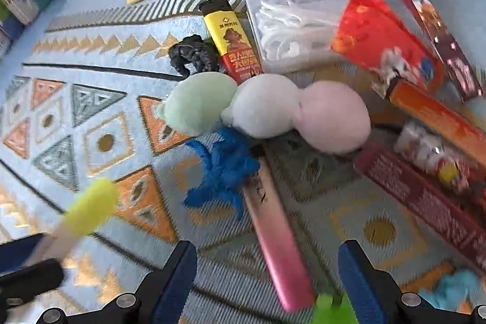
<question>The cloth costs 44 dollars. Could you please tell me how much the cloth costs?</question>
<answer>The cloth costs 44 dollars.</answer>
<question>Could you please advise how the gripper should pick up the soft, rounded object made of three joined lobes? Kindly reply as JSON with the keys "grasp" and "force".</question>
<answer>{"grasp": "close the fingers around the middle lobe", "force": "gentle, as it looks soft"}</answer>
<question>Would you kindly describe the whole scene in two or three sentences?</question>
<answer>Assorted small items lie on a cloth with a geometric pattern of diamonds, triangles and stripes. Among them are a soft three-lobed object, a spiky blue piece, a pink stick-shaped item, a lighter and several shiny wrappers. Two dark gripper fingers come in from the bottom of the view.</answer>
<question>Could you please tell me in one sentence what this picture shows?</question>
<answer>It shows a gripper reaching over a patterned cloth that is scattered with small, colourful items.</answer>
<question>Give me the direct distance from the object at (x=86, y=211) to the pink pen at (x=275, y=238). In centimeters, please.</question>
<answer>11.0</answer>
